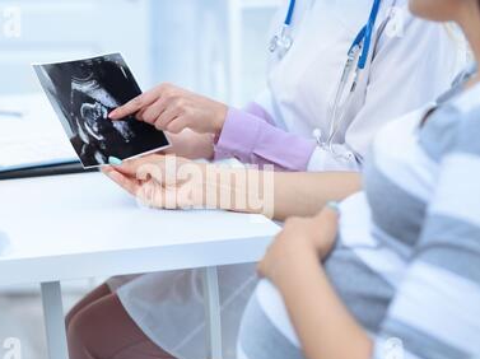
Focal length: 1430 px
Is the ultrasound photo seen at (x=94, y=107)'s width under 0.05 meters? Return a boolean. false
Range to the ultrasound photo seen at (x=94, y=107)? I need it in m. 2.02 meters
